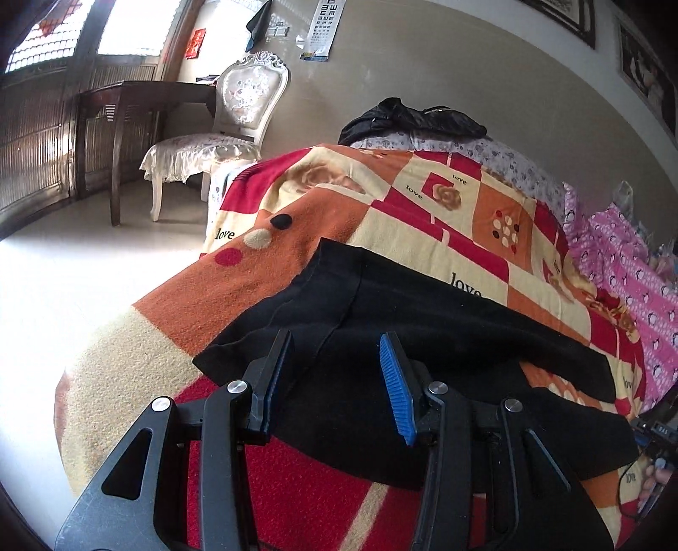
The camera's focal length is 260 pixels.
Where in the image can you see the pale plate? I can't see the pale plate here.
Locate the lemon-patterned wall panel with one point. I can't answer that: there isn't a lemon-patterned wall panel in the photo.
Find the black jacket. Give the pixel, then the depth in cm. (407, 119), 88.8 centimetres
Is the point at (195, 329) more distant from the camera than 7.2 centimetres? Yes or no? Yes.
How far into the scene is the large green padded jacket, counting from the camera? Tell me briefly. I can't see the large green padded jacket here.
